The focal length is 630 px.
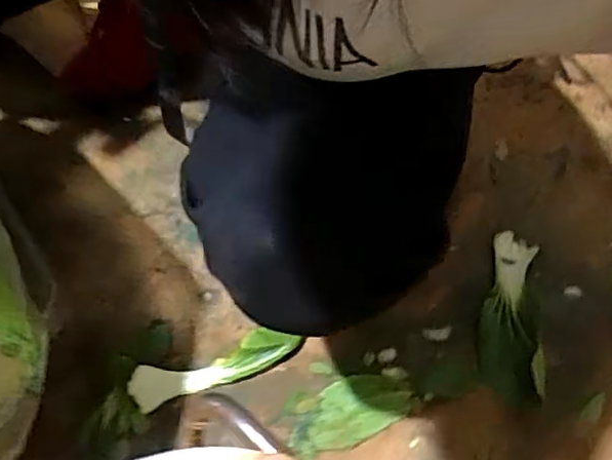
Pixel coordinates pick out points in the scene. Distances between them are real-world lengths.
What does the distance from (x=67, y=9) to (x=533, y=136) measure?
1.922 ft

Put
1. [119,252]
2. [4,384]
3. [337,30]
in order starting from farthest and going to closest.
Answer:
[119,252] → [4,384] → [337,30]

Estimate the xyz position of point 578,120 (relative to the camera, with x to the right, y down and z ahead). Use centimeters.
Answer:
(31.6, -12.6, 71.8)

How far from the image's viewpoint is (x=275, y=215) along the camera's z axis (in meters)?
0.299

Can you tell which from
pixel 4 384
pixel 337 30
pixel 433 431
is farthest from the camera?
pixel 433 431

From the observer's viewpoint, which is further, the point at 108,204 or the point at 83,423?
the point at 108,204

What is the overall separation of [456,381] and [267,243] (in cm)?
33.7

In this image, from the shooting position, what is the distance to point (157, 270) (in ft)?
2.093

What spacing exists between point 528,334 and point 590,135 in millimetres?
269

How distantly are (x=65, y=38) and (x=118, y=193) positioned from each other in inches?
9.47

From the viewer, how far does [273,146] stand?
0.312m

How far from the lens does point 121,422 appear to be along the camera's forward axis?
1.805 ft

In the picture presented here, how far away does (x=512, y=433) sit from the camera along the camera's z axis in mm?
542

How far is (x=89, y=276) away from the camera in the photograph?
627 millimetres

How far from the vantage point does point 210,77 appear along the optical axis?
2.193ft

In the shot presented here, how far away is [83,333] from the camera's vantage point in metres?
0.595

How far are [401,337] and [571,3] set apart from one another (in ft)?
1.365

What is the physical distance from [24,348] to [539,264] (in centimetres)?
45.7

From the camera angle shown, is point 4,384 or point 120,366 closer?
point 4,384

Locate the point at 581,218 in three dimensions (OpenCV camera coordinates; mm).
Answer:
(288, -12, 648)

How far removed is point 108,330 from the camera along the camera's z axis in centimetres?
60.2

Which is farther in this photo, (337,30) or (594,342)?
(594,342)

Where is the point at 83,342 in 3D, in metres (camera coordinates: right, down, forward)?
(-0.203, 0.103, 0.591)
